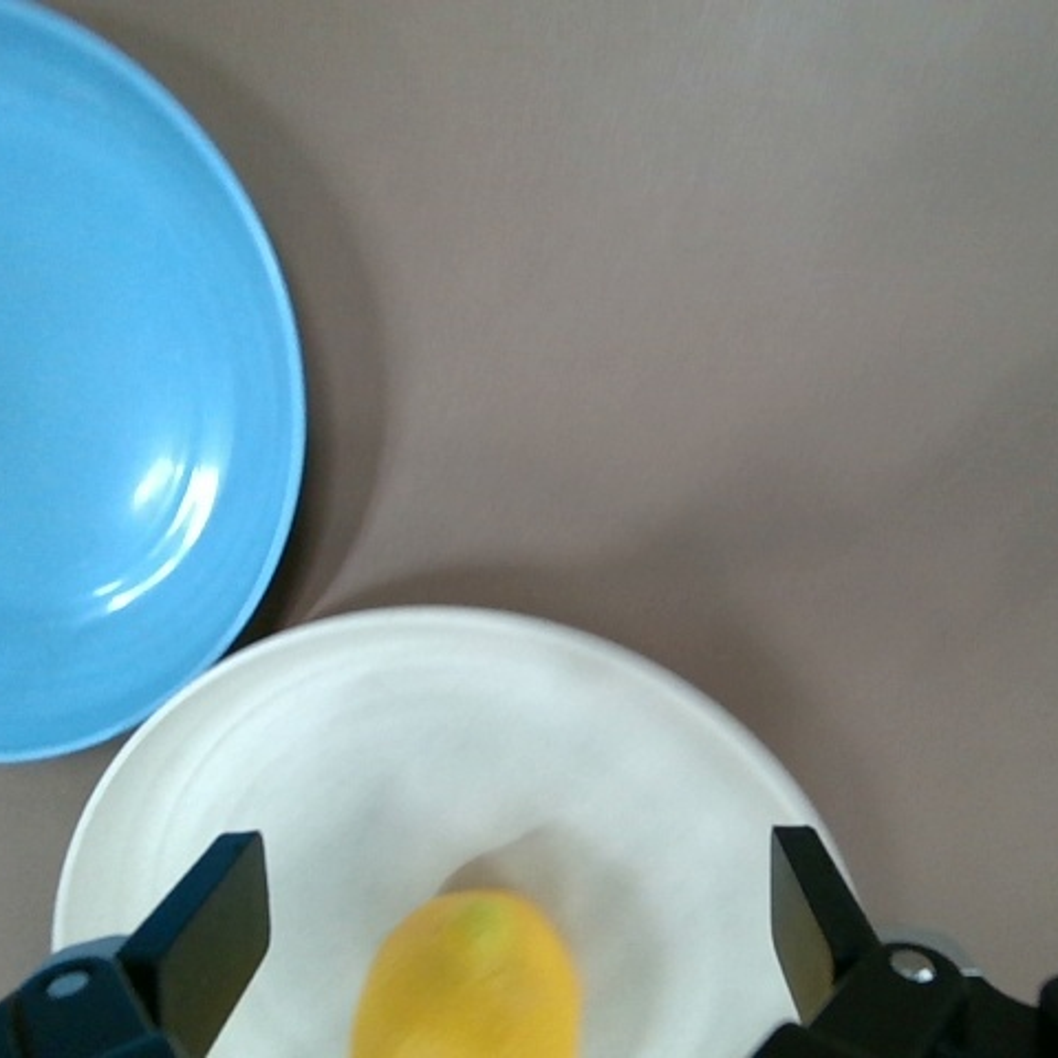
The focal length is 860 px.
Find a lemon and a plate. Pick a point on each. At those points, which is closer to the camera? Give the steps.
Lemon: at (468, 981), depth ~ 20.6 cm
Plate: at (329, 739), depth ~ 24.7 cm
Depths: 20.6 < 24.7
Closer to the camera: lemon
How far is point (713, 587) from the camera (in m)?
0.241
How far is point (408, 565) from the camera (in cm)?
24.3
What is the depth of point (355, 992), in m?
0.263
